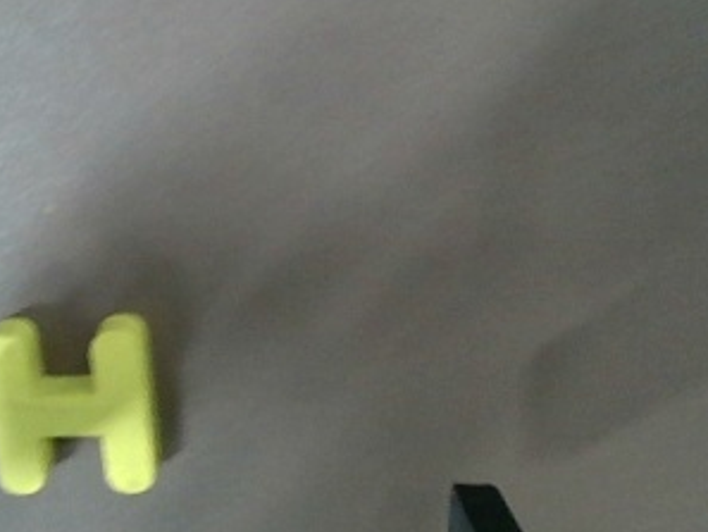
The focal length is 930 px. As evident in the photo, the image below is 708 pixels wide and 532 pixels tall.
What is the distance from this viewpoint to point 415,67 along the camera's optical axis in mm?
149

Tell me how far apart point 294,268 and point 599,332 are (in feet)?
0.174

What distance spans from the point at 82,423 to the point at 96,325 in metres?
0.017

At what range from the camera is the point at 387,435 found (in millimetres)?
171

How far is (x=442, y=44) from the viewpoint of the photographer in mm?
148

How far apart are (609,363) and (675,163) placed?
0.119 ft

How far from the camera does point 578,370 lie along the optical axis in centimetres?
16.8

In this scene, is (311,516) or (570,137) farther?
(311,516)

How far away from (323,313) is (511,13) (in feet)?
0.194

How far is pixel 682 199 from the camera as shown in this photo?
0.158 m

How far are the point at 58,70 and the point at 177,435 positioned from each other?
6.9 centimetres

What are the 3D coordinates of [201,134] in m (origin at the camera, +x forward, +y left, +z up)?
(0.151, 0.026, 0.022)

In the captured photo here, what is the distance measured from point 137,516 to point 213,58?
88 millimetres

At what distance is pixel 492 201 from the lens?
0.515 feet

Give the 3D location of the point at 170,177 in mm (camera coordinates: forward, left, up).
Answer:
(154, 31, 15)

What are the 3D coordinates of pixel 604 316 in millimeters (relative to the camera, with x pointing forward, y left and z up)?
(164, -42, -8)

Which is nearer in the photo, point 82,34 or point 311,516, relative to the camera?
point 82,34

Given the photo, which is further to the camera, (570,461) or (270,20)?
(570,461)

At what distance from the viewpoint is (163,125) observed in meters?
0.150

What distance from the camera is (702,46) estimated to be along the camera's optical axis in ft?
0.492

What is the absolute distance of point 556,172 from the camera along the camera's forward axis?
15.6cm
